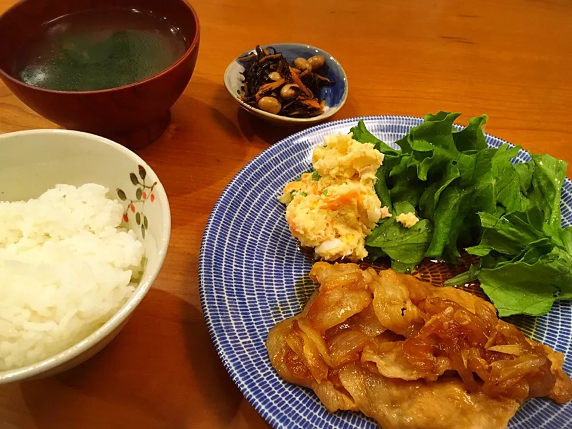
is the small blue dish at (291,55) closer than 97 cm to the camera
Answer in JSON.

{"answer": true}

